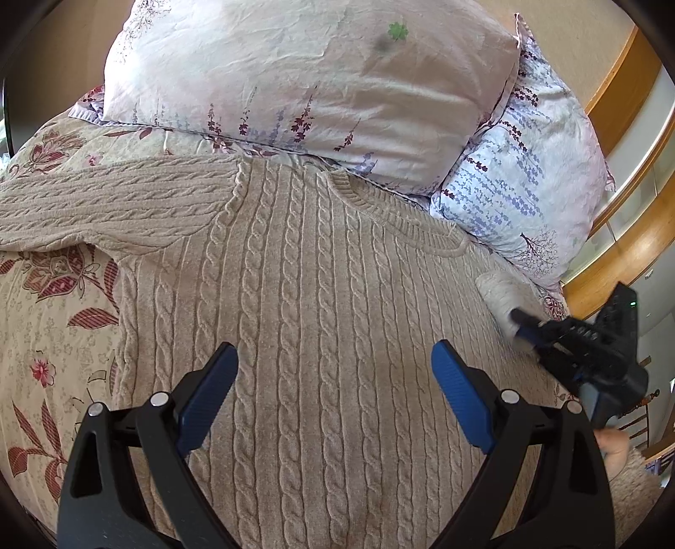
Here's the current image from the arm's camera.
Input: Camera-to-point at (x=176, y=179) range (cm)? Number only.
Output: 19.6
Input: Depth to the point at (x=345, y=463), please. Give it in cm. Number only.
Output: 12.8
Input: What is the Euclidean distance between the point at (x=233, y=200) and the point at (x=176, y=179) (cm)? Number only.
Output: 6.5
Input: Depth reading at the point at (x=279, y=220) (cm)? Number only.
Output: 21.9
